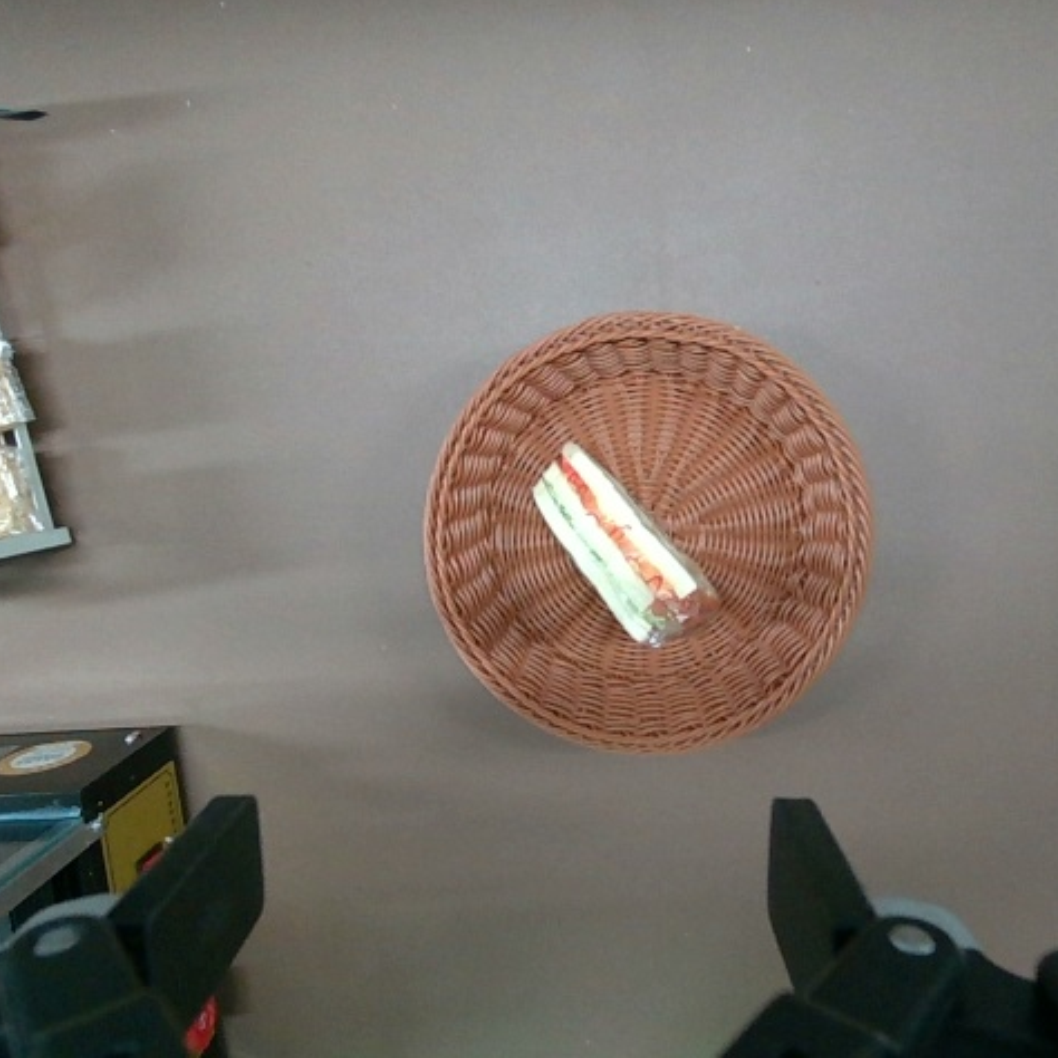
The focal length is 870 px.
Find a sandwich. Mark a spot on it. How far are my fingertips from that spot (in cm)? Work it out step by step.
Where the fingertips would meet: at (522, 811), depth ~ 16.3 cm
Sandwich: at (621, 545), depth ~ 52.7 cm
Ahead = object depth - fingertip depth = 52.7 - 16.3 = 36.4 cm
Right of the fingertips ~ 3.3 cm
Down from the fingertips ~ -4.5 cm
Distance = sqrt(ahead**2 + right**2 + down**2) = sqrt(36.4**2 + 3.3**2 + (-4.5)**2) = 36.8 cm
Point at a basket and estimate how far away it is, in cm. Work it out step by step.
Position in the image: (760, 411)
Opposite edges: (422, 532), (871, 532)
Apparent span = 871 - 422 = 449 px
Real span ~ 29.4 cm
Distance from the camera = focal length * real span / apparent span = 870 * 29.4 / 449 = 57.0 cm
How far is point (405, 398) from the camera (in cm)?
62.0
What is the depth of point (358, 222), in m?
0.605
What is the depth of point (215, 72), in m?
0.597
